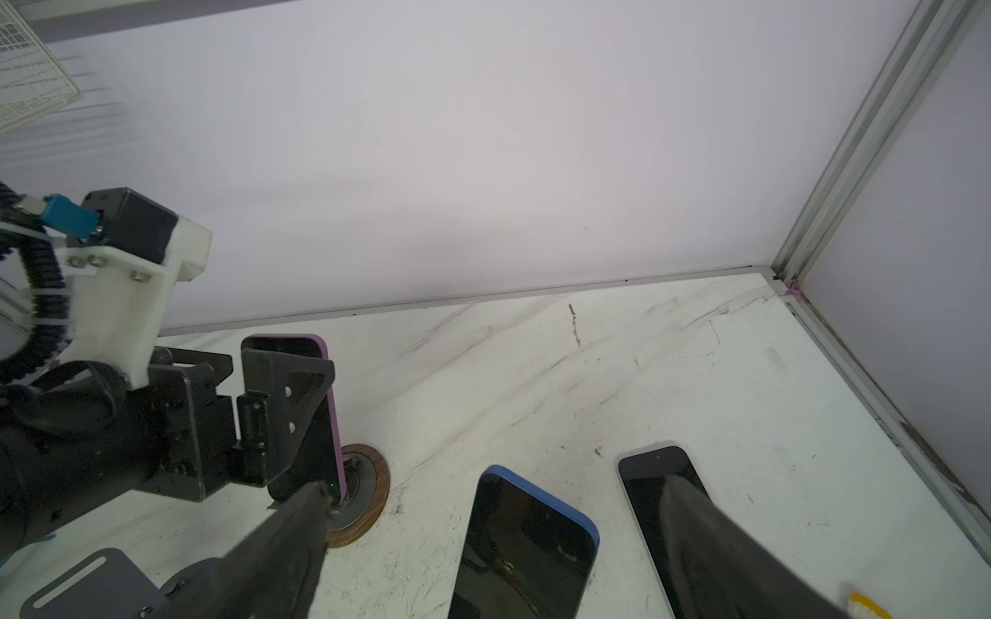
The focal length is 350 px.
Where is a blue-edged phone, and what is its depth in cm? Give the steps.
Location: (531, 540)
Edges: (465, 540), (591, 568)
Size in the image = sqrt((591 - 465)^2 + (568 - 540)^2) = 129 px
Physical size ≈ 7.6 cm
Distance from the camera = focal length * physical size / size in the image = 350 * 7.6 / 129 = 20.6 cm
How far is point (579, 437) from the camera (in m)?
0.380
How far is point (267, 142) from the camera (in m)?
0.396
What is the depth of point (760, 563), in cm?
6.4
